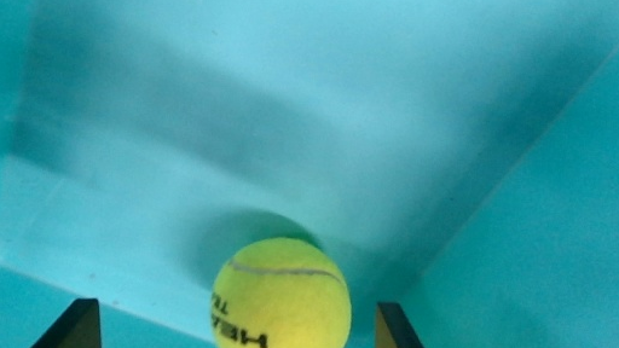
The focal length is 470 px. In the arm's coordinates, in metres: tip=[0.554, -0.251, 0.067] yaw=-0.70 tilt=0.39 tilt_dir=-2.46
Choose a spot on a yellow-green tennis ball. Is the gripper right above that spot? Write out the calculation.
Yellow-green tennis ball: at (282, 297)
Spot straight below the gripper: (258, 201)
Offset right in the picture ≈ 0.013 m
Offset up in the picture ≈ -0.014 m
Picture right, in the arm's axes = (cos(yaw), sin(yaw)) = (cos(-0.70), sin(-0.70)) = (0.765, -0.644)
Picture up, in the arm's axes = (-sin(yaw), cos(yaw)) = (0.644, 0.765)
Move = offset right × picture right + offset up × picture up = 0.013 × (0.765, -0.644) + (-0.014) × (0.644, 0.765) = (0.001, -0.019) m
Target = tip + move = (0.554, -0.251) + (0.001, -0.019) = (0.555, -0.270) m
Length of the move = √(0.001² + (-0.019)²) = 0.019 m
Lined up (within 0.02 m)? 0.019 < 0.02, so yes
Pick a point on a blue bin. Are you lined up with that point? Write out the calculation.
Blue bin: at (161, 61)
Spot straight below the gripper: (258, 201)
Offset right in the picture ≈ -0.038 m
Offset up in the picture ≈ 0.069 m
Picture right, in the arm's axes = (cos(yaw), sin(yaw)) = (cos(-0.70), sin(-0.70)) = (0.765, -0.644)
Picture up, in the arm's axes = (-sin(yaw), cos(yaw)) = (0.644, 0.765)
Move = offset right × picture right + offset up × picture up = -0.038 × (0.765, -0.644) + 0.069 × (0.644, 0.765) = (0.015, 0.077) m
Target = tip + move = (0.554, -0.251) + (0.015, 0.077) = (0.569, -0.174) m
Length of the move = √(0.015² + 0.077²) = 0.078 m
Lined up (within 0.02 m)? 0.078 ≥ 0.02, so no
